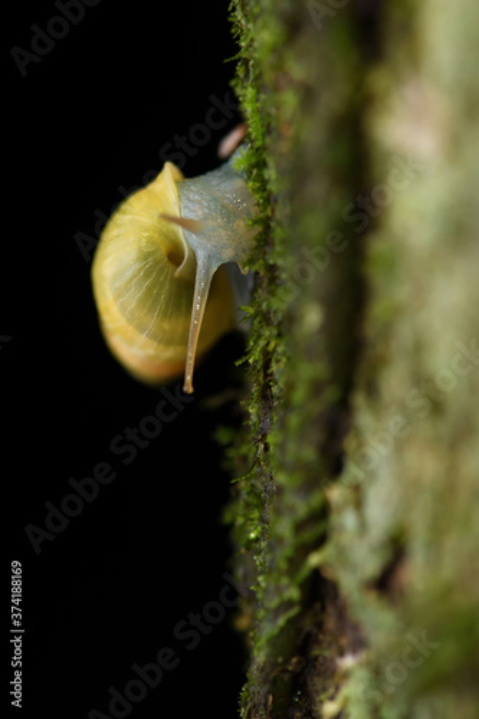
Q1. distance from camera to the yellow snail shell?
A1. 9.7 cm.

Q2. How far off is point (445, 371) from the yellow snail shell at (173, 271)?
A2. 4.0 cm.

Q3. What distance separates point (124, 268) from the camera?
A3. 9.6 cm.

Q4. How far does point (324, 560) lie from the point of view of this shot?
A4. 6.8 cm.

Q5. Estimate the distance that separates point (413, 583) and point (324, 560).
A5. 0.7 cm.

